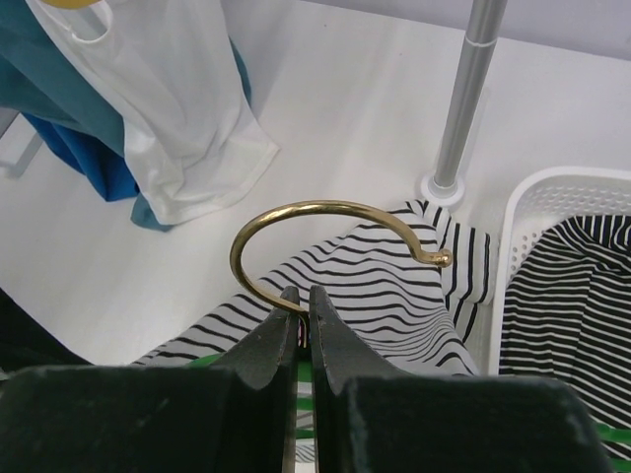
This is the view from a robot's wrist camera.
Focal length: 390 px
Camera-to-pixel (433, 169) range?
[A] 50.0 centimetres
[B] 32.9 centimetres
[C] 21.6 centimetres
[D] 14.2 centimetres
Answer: A
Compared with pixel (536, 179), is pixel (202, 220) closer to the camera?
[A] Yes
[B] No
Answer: B
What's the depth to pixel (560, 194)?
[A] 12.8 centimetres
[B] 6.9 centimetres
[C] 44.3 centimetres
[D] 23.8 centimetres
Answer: C
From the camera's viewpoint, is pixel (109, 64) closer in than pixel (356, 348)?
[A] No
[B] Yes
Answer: A
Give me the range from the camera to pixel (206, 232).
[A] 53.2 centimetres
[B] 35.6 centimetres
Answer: A
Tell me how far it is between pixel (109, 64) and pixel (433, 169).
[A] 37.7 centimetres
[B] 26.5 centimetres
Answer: A
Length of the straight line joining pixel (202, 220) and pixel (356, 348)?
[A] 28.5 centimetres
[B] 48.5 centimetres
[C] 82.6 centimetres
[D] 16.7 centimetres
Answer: B
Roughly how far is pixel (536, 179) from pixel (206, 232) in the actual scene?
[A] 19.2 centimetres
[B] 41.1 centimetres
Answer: B
